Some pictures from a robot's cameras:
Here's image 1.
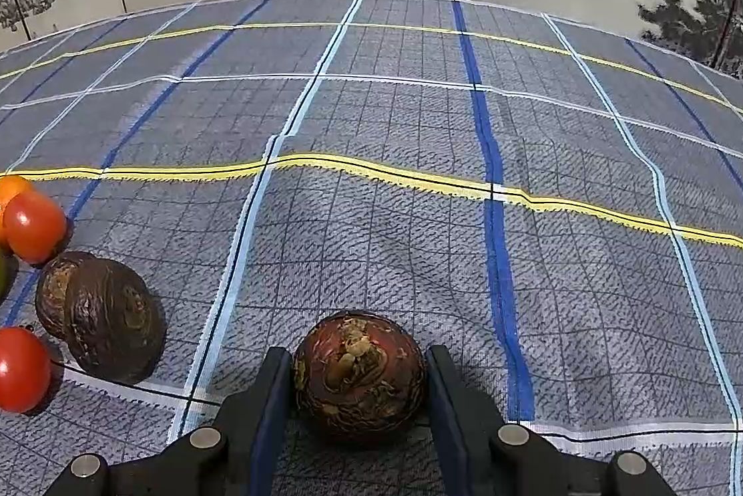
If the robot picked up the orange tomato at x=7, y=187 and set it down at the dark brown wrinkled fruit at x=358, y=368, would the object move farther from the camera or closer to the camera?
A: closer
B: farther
A
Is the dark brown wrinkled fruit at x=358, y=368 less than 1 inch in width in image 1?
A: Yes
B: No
B
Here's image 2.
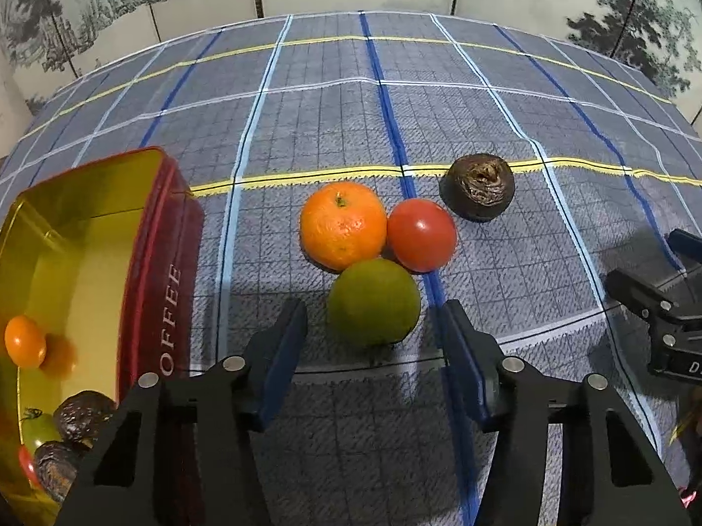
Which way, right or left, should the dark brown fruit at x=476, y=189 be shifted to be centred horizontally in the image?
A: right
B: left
B
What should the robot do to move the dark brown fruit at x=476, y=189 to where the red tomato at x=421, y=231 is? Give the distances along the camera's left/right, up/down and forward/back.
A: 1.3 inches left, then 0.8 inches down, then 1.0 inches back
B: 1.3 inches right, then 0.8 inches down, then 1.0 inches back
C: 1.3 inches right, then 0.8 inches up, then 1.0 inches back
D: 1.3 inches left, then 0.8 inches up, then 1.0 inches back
A
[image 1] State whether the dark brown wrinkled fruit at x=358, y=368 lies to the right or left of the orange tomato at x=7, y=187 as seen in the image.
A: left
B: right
B
